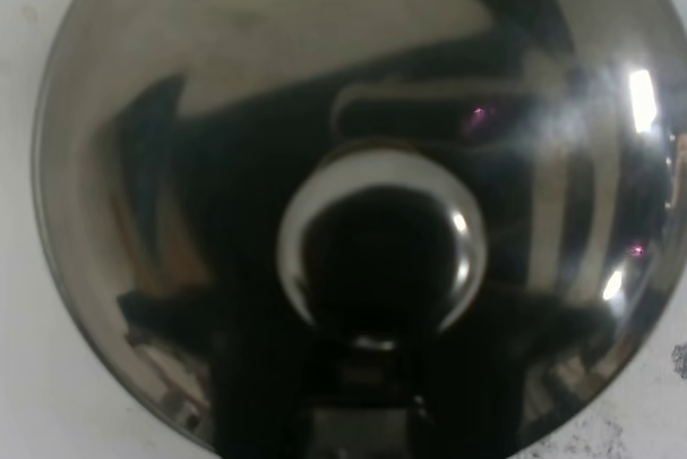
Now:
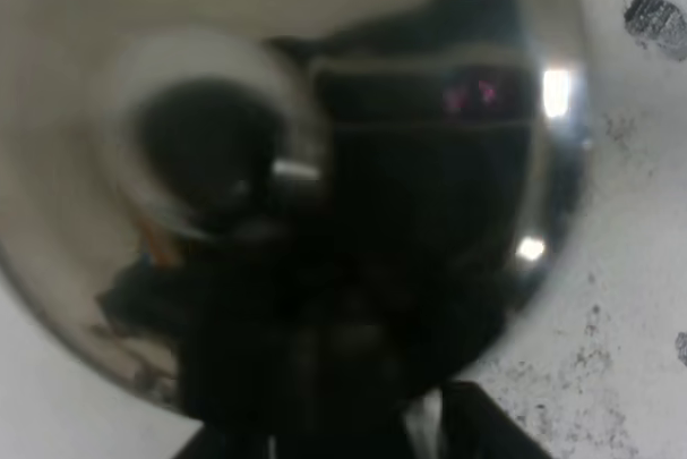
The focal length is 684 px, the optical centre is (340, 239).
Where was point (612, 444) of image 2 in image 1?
[610, 456]
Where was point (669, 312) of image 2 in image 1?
[666, 325]
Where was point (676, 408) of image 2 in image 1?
[673, 421]
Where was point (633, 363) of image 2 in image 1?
[630, 375]
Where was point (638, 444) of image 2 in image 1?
[636, 456]
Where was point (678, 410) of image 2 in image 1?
[675, 423]
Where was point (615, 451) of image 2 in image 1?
out of view
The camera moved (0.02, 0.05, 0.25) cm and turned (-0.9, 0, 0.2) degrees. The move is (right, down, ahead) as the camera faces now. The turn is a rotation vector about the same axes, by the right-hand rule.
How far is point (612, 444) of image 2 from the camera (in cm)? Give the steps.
Match in image 1: (610, 456)
Lens distortion: small
Without the rotation = (610, 456) rotated by (0.9, 0, -0.2) degrees = (609, 443)
Shift in x = 609 − 612 = -3 px, too small to triangulate
Depth by eye ≈ 17.5 cm
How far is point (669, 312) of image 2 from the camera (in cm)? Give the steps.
Match in image 1: (666, 325)
Lens distortion: small
Without the rotation = (666, 325) rotated by (0.9, 0, -0.2) degrees = (666, 313)
Shift in x = 666 − 669 = -3 px, too small to triangulate
Depth by eye ≈ 16.9 cm
